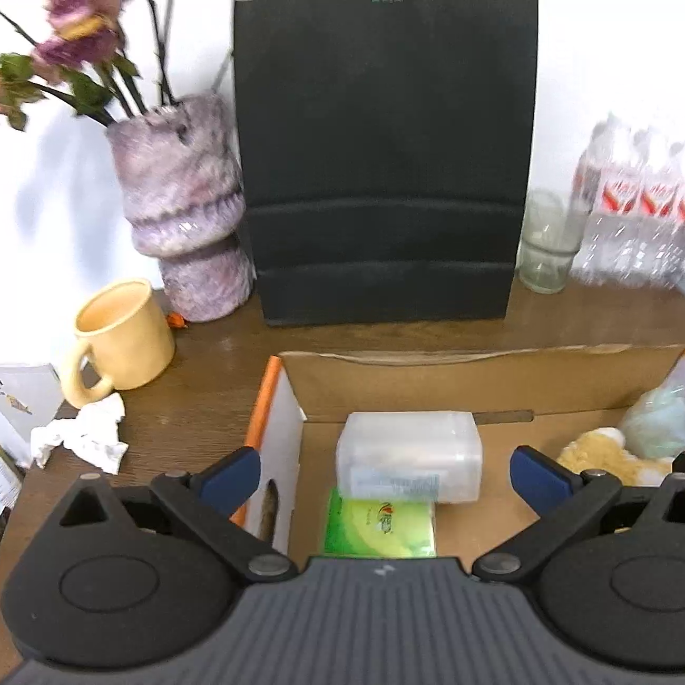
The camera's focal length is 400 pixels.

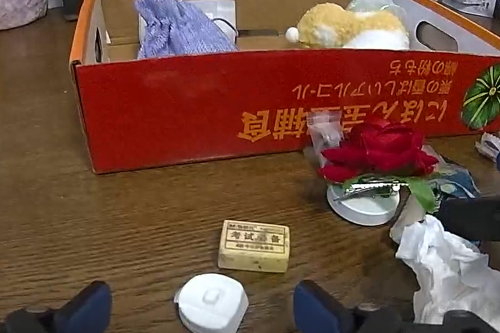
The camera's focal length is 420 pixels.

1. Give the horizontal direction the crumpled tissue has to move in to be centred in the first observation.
right
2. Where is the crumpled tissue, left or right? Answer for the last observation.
right
